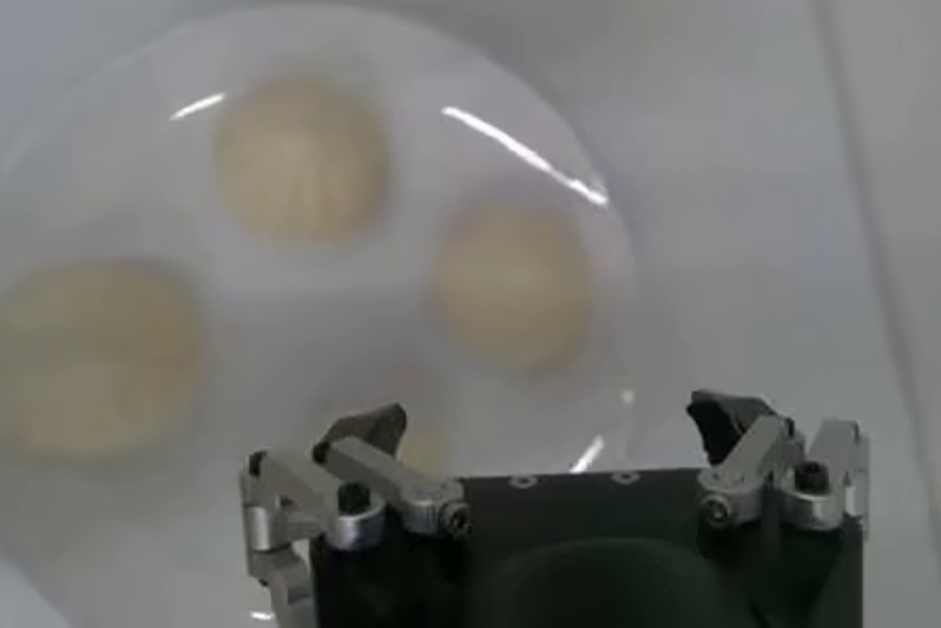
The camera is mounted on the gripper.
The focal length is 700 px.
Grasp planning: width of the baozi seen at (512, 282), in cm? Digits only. 8.8
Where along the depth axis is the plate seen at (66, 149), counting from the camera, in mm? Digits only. 310
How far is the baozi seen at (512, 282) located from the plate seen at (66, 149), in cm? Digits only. 22.0
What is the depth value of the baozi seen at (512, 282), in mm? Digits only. 377
